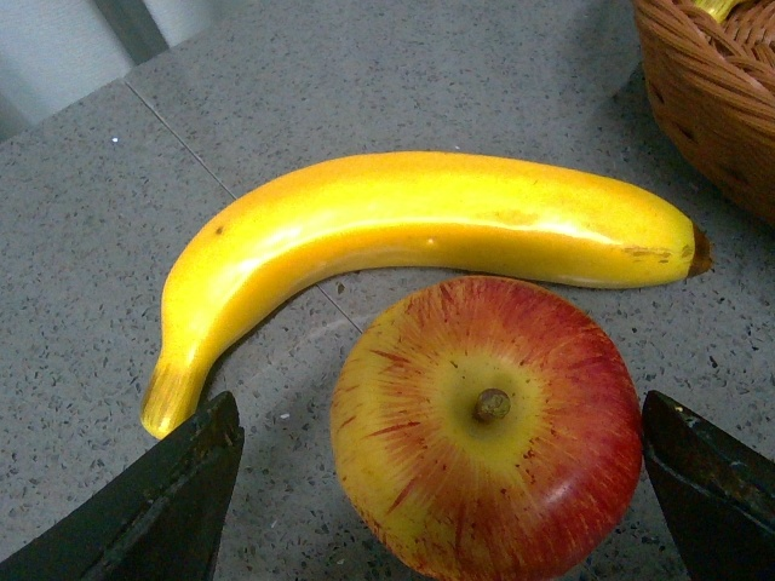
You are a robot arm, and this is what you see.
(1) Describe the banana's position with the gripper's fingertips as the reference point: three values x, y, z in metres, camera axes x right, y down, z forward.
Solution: (0.032, -0.047, 0.052)
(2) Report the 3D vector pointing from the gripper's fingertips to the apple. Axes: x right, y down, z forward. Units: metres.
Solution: (0.009, -0.001, -0.013)
